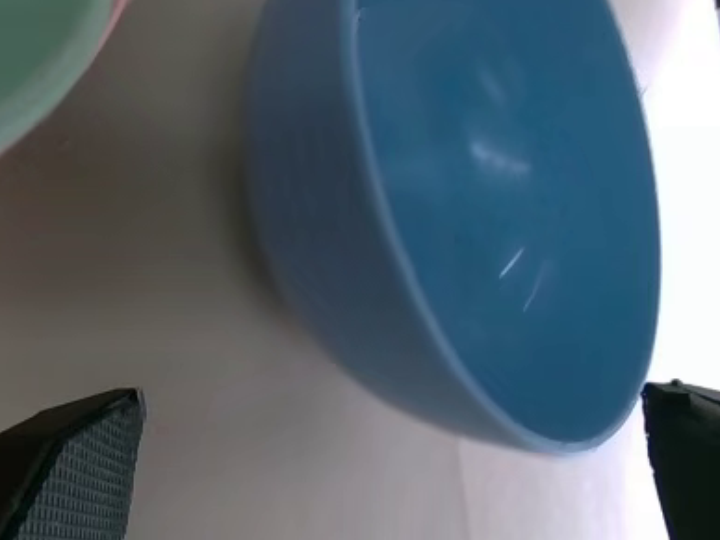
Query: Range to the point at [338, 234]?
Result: 12.4 centimetres, roughly.
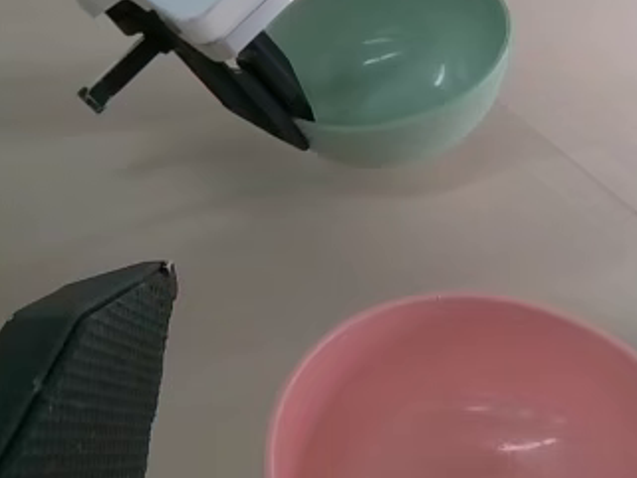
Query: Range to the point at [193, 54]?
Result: 32.4 centimetres, roughly.
